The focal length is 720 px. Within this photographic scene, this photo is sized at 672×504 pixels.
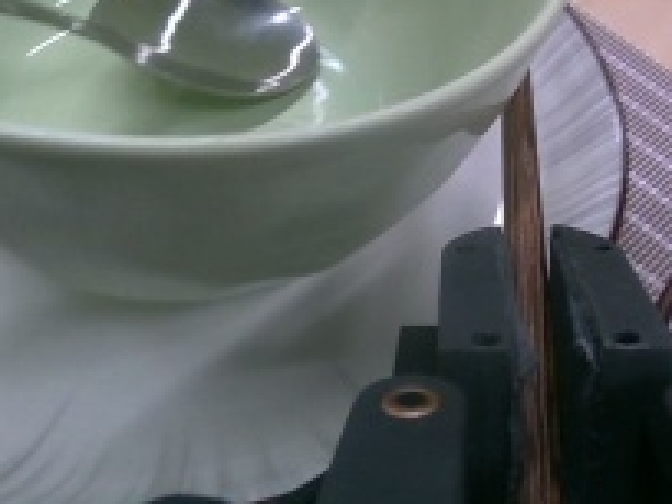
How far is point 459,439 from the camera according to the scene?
6.5 cm

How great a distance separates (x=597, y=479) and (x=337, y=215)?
4.8cm

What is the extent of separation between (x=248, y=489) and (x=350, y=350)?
1.30 inches

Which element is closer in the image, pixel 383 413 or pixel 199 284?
pixel 383 413

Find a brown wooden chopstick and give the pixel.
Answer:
(518, 172)

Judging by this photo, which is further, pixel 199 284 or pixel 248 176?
pixel 199 284

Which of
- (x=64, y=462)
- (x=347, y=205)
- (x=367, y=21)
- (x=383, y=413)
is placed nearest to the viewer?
(x=383, y=413)

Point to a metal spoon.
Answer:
(205, 34)

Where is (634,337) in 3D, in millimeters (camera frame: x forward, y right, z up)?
(76, 33, -10)

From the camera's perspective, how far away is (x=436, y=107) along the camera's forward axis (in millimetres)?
85

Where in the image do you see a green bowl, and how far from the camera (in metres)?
(255, 186), 0.084 metres

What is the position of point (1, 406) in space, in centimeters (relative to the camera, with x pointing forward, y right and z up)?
(13.5, -5.7, -2.7)

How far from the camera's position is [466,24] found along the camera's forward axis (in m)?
0.14

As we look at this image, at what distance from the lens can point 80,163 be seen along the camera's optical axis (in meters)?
0.08

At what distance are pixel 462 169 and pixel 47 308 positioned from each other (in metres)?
0.10

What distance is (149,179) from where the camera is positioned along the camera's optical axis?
0.263ft

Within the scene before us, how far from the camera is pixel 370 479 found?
0.200 feet

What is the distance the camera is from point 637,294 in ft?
0.27

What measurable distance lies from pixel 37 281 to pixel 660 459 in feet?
0.40

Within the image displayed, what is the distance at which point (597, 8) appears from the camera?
9.05 inches
